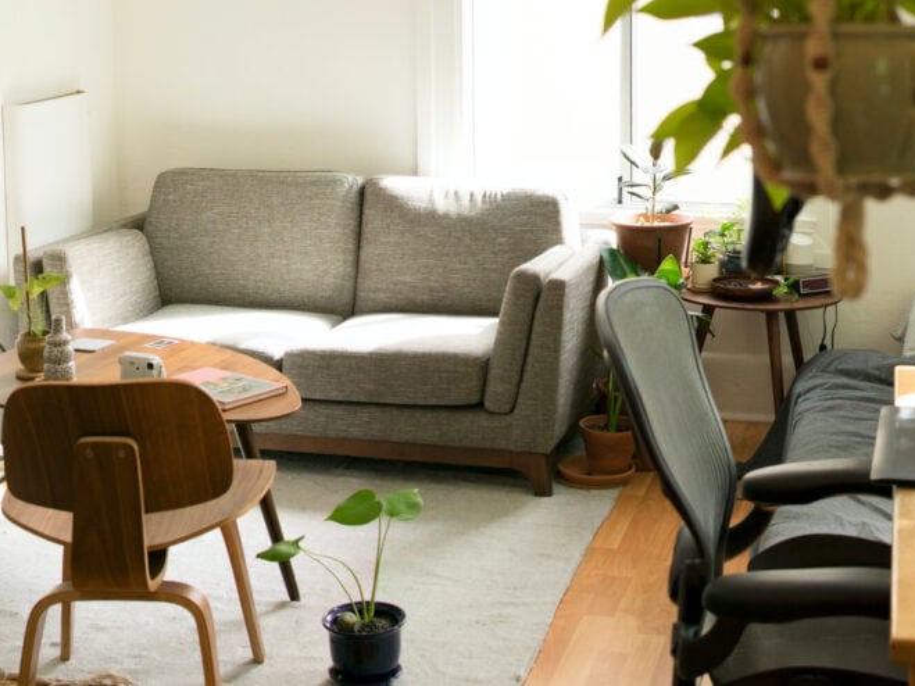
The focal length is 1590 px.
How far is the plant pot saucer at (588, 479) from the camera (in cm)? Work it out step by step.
Endpoints: (557, 465), (634, 476)
Physical size ≈ 23.8 cm
Size in the image = √((634 − 557)² + (476 − 465)²) = 78 px
Distance from the camera = focal length × physical size / size in the image = 1590 × 23.8 / 78 = 485.2 cm
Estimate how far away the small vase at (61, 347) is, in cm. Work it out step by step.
Endpoints: (59, 315), (59, 380)
Physical size ≈ 16.2 cm
Size in the image = 380 − 315 = 65 px
Distance from the camera = focal length × physical size / size in the image = 1590 × 16.2 / 65 = 396.3 cm
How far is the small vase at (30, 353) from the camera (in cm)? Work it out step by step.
Endpoints: (29, 331), (29, 380)
Physical size ≈ 12.2 cm
Size in the image = 380 − 331 = 49 px
Distance from the camera = focal length × physical size / size in the image = 1590 × 12.2 / 49 = 395.9 cm
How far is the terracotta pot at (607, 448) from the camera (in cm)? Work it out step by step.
Endpoints: (604, 413), (604, 476)
Physical size ≈ 19.1 cm
Size in the image = 476 − 413 = 63 px
Distance from the camera = focal length × physical size / size in the image = 1590 × 19.1 / 63 = 482.0 cm
